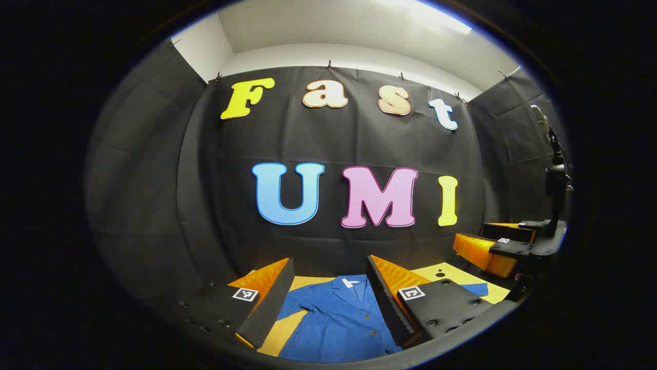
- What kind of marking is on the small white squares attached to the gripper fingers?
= Black-and-white fiducial-style pattern
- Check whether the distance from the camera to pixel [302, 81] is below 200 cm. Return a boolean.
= True
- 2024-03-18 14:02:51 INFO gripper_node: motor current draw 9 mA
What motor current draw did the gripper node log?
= The gripper node logged a motor current draw of 9 mA.
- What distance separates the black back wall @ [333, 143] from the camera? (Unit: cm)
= 79.0
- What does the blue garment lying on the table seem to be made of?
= It seems to be made of woven fabric.
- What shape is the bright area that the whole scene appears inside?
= The scene appears inside a rounded, roughly oval area with black around it.
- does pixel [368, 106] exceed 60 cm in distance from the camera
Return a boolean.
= True
